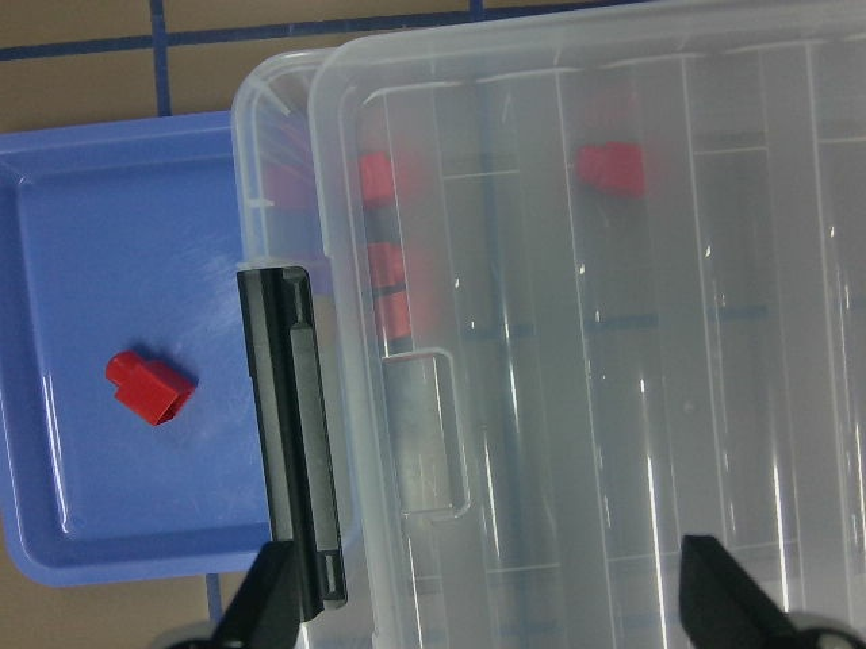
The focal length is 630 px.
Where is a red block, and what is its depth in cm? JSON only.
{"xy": [152, 388], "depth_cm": 45.1}
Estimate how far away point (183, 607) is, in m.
0.49
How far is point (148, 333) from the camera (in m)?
0.48
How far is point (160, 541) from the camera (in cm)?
47.8
